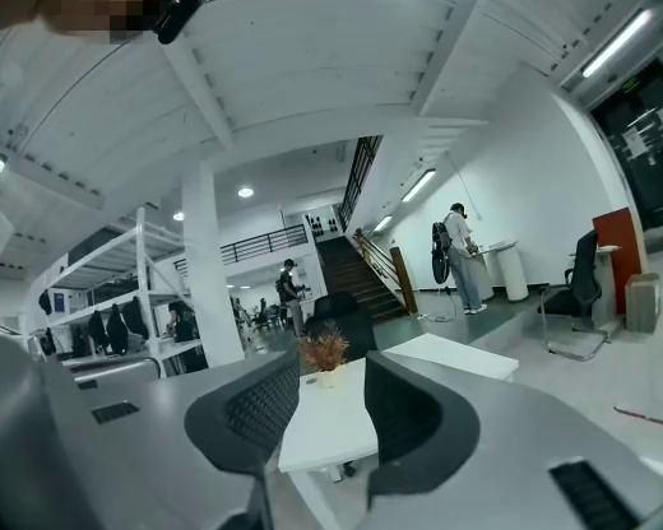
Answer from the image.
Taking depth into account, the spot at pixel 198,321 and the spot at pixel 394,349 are 1.41 metres apart.
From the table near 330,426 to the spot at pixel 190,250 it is 1.56 metres.
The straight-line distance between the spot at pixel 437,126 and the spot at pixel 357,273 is 3.18 metres.
